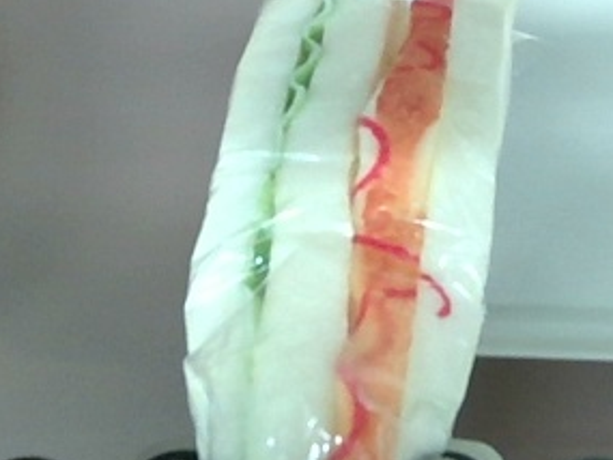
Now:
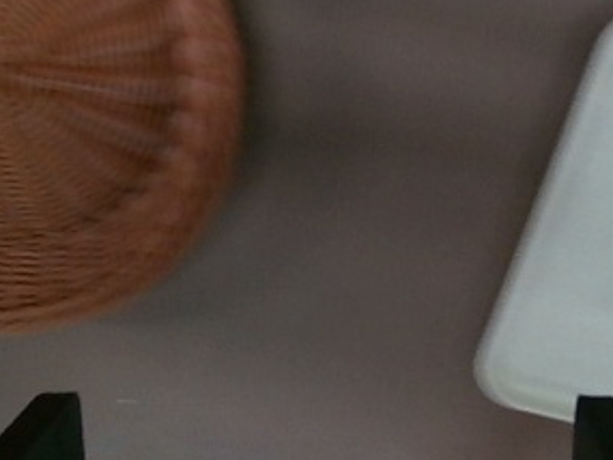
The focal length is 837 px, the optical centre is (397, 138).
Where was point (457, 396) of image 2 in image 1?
hidden
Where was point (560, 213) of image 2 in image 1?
hidden
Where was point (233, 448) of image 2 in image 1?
out of view
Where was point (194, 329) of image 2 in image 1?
out of view
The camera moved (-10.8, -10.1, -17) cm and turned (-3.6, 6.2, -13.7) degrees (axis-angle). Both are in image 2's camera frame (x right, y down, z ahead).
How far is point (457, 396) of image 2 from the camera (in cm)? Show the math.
Same point in image 1: hidden, so can't triangulate
Depth by eye ≈ 53.1 cm
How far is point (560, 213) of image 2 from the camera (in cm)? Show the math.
Same point in image 1: hidden, so can't triangulate
Depth by eye ≈ 48.0 cm
